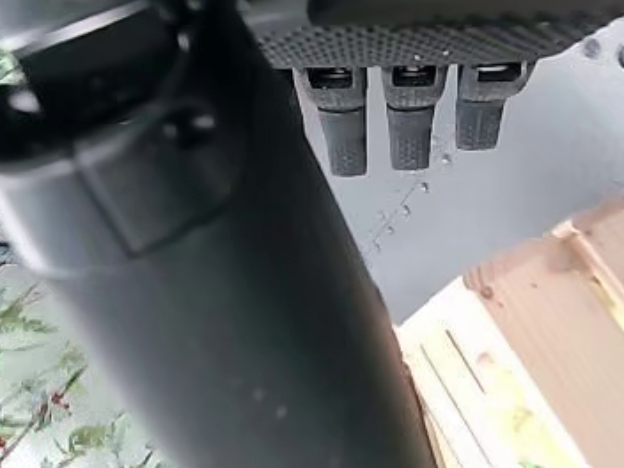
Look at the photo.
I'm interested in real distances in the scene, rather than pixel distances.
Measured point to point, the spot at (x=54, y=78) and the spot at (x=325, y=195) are 0.031 m apart.
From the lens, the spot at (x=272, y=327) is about 0.063 m away.
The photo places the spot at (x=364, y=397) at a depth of 0.074 m.
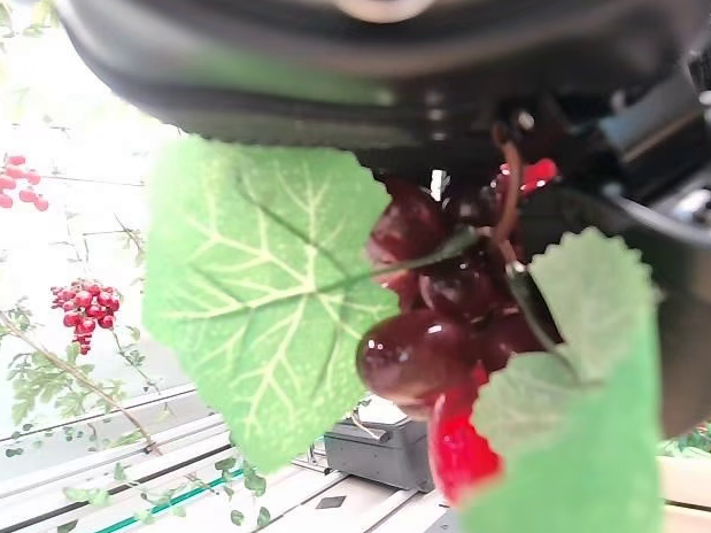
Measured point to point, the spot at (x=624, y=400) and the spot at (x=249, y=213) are 0.082 m apart.
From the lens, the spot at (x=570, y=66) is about 0.048 m away.
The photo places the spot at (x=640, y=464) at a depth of 0.056 m.
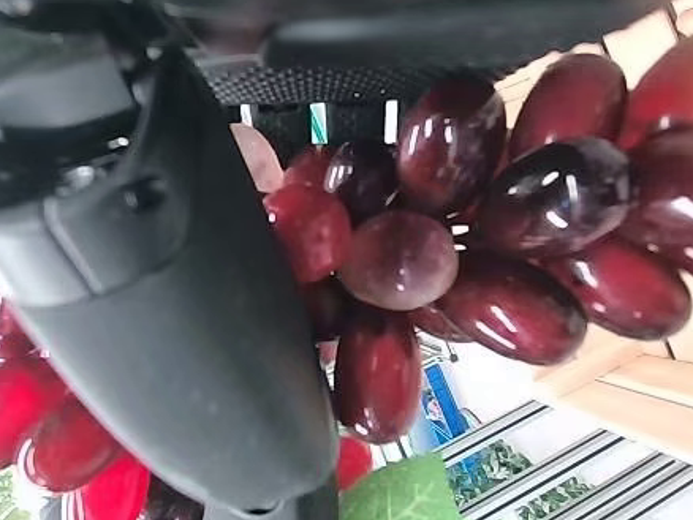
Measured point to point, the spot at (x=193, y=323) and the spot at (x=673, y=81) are 0.108 m apart.
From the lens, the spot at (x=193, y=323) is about 0.059 m away.
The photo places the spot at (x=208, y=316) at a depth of 0.060 m.
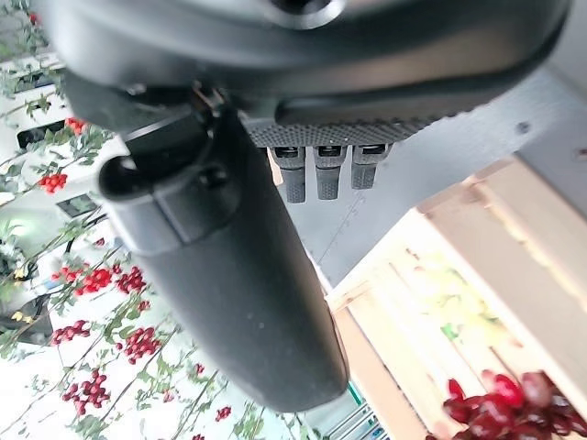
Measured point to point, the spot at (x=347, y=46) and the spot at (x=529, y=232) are 0.268 m apart.
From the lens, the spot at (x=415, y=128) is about 0.073 m away.
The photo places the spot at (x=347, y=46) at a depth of 0.044 m.
